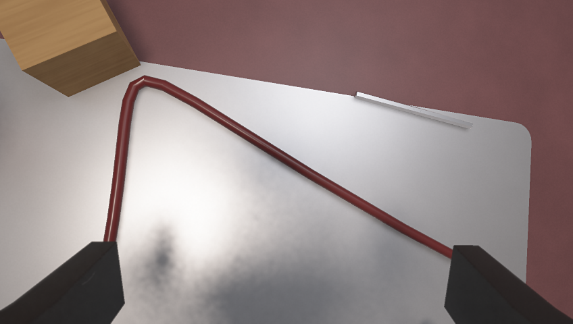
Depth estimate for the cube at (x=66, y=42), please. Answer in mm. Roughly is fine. 139
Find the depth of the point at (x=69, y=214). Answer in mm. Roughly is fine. 170
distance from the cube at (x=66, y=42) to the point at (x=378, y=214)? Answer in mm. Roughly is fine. 170
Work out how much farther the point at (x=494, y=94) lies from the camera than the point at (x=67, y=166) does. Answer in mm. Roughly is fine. 46
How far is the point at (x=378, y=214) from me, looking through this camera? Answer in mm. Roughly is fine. 190
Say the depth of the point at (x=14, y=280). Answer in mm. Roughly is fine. 164
